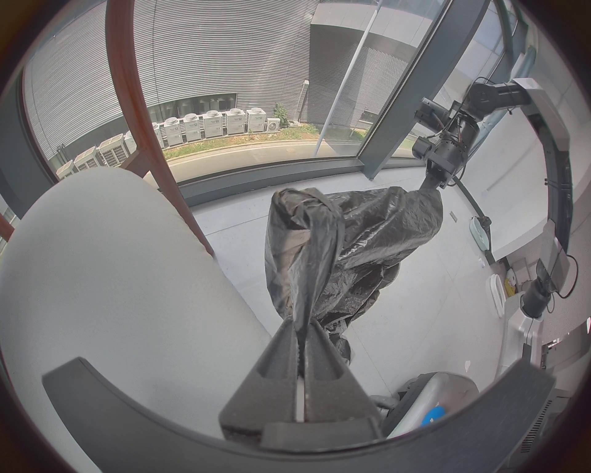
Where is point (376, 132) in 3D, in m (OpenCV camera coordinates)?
(0.437, -0.554, 0.701)

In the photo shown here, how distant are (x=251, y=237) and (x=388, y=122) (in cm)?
84.1

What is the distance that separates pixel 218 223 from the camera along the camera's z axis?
506 millimetres

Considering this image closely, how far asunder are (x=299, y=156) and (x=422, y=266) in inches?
32.35

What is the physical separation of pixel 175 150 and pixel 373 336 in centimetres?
87.3

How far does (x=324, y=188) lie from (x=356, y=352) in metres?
0.68

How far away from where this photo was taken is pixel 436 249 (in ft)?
2.60

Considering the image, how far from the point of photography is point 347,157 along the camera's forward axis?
2.749 ft

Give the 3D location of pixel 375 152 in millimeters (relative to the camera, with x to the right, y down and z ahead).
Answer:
(443, -462, 754)

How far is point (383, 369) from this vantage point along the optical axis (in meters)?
0.41

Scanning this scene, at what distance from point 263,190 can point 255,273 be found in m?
0.34

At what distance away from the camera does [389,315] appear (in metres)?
0.51

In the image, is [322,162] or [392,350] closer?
[392,350]

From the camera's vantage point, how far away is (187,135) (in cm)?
35.8

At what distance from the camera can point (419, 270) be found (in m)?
0.67

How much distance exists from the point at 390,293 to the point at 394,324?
0.409 feet

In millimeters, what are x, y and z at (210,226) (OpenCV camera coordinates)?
(-280, -35, 493)

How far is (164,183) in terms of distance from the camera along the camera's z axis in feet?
0.56

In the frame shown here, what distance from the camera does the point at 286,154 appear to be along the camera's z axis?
2.070 feet

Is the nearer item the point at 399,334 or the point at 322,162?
the point at 399,334

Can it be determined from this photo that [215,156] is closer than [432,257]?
Yes
